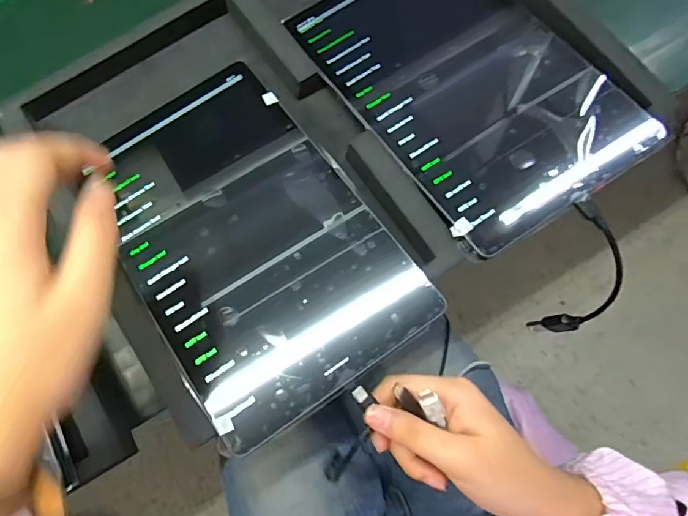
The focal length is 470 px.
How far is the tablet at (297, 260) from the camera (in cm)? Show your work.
Edges: (151, 113), (337, 394)
True span ≈ 24.2 cm
Span in the image = √((337 - 151)² + (394 - 113)²) = 337 px
Depth = focal length · true span / span in the image = 470 · 24.2 / 337 = 33.8 cm
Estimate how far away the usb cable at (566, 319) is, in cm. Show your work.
Edges: (589, 197), (536, 330)
True span ≈ 11.1 cm
Span in the image = √((589 - 536)² + (330 - 197)²) = 143 px
Depth = focal length · true span / span in the image = 470 · 11.1 / 143 = 36.5 cm
